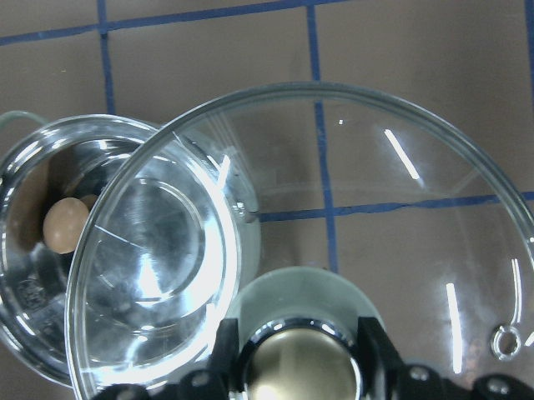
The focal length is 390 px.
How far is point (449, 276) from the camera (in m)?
0.429
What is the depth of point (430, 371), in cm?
11.1
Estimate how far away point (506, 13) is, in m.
0.415
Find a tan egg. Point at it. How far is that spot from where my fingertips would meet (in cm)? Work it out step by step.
Where the fingertips would meet: at (298, 342), depth ≈ 16.0 cm
Tan egg: at (65, 218), depth ≈ 38.6 cm
Forward = object depth − fingertip depth = 38.6 − 16.0 = 22.6 cm
Right of the fingertips ≈ -21.8 cm
Down from the fingertips ≈ -3.9 cm
Distance = √(forward² + right² + down²) = √(22.6² + (-21.8)² + (-3.9)²) = 31.6 cm
